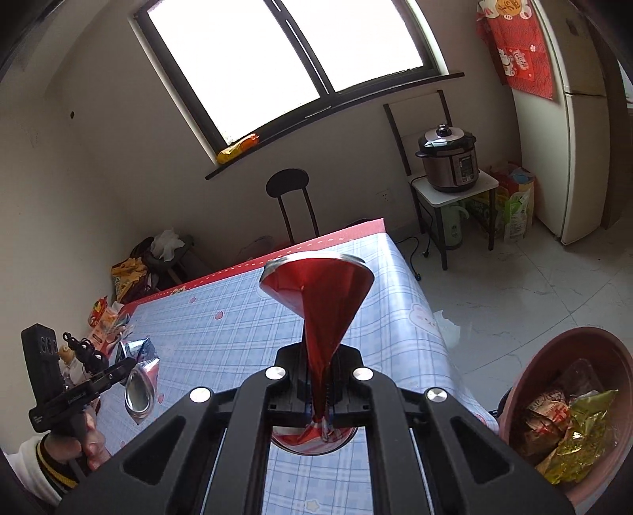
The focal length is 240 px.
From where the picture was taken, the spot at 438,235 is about 109 centimeters away.
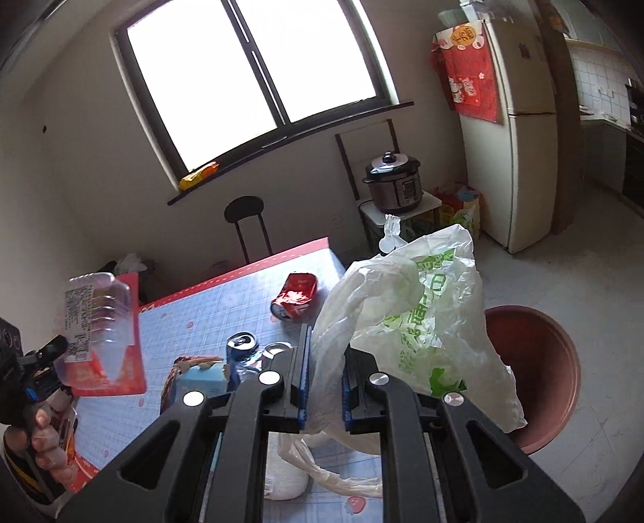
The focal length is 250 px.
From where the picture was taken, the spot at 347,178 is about 142 centimeters away.
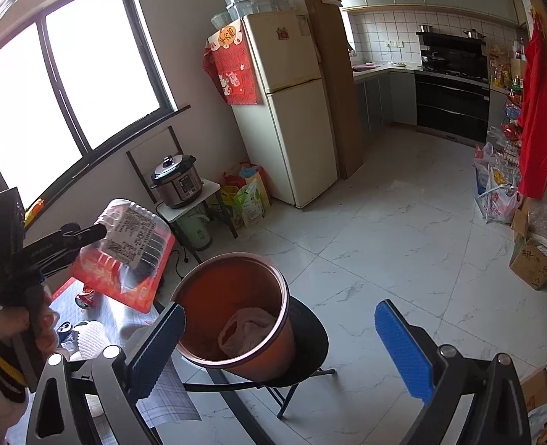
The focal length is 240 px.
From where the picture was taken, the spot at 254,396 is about 83 centimeters away.
